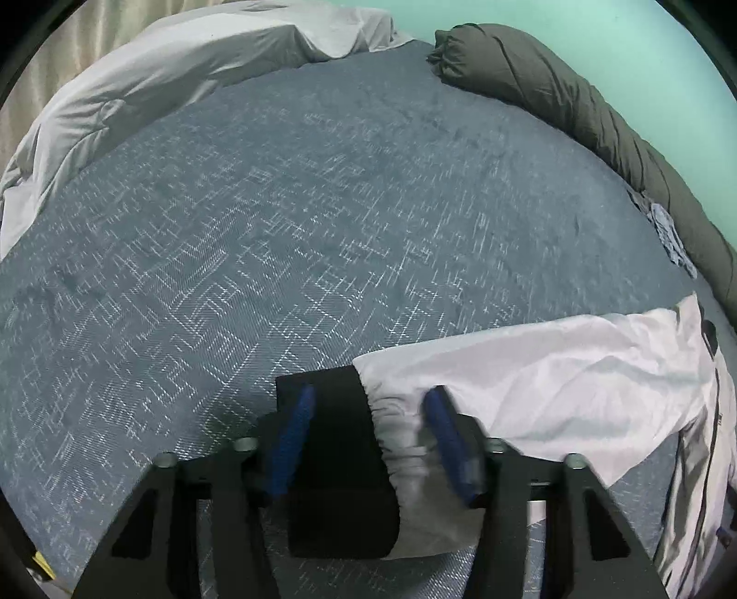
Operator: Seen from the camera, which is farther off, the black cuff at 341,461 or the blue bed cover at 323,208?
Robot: the blue bed cover
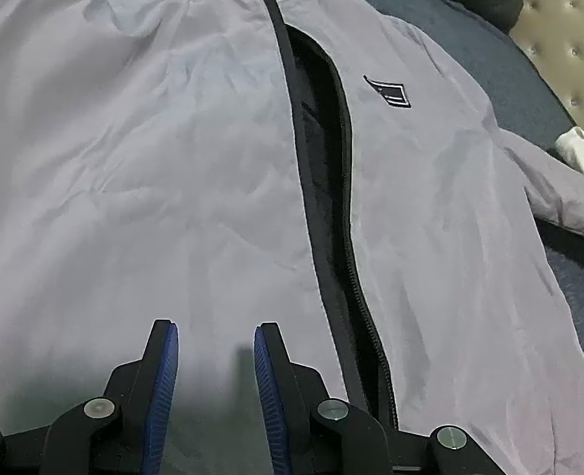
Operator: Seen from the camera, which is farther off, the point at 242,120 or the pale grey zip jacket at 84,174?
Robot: the point at 242,120
